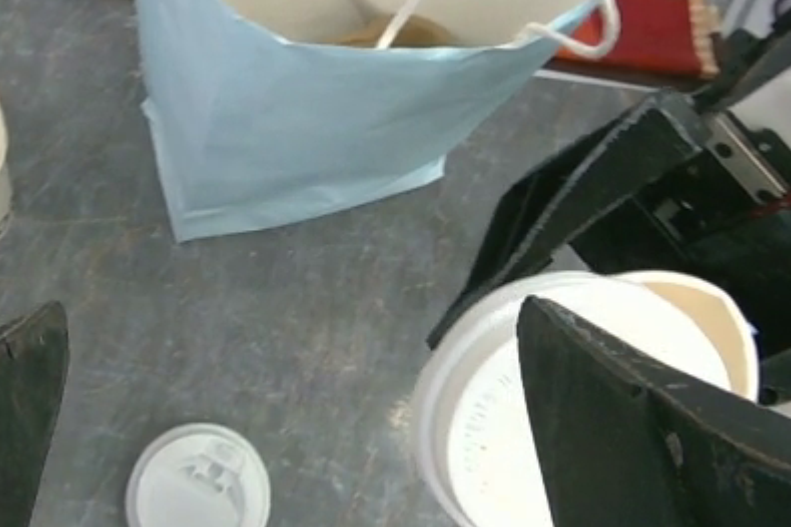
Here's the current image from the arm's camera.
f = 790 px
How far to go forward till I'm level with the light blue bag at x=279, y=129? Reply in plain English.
Along the gripper's pointing direction, the light blue bag at x=279, y=129 lies ahead of the fingertips by 0.198 m.
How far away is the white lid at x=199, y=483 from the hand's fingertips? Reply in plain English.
Distance from the fingertips to the white lid at x=199, y=483: 0.368 m.
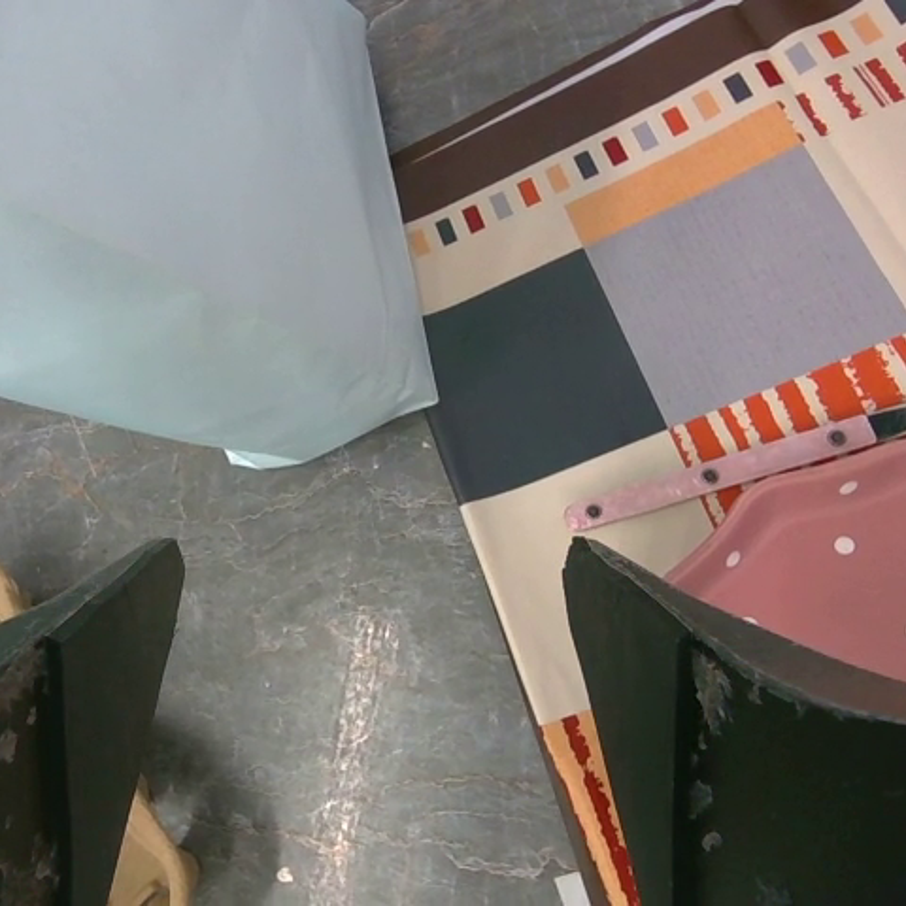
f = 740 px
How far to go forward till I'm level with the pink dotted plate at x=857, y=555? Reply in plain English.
Along the gripper's pointing direction, the pink dotted plate lies ahead of the fingertips by 0.060 m.
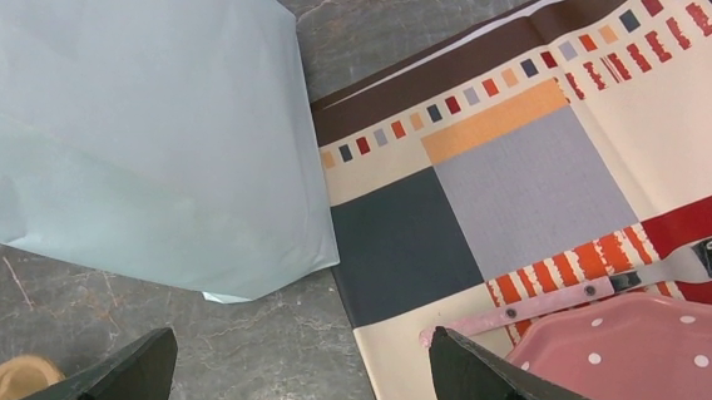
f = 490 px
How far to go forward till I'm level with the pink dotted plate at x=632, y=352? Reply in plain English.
Along the gripper's pointing direction, the pink dotted plate lies ahead of the fingertips by 0.060 m.
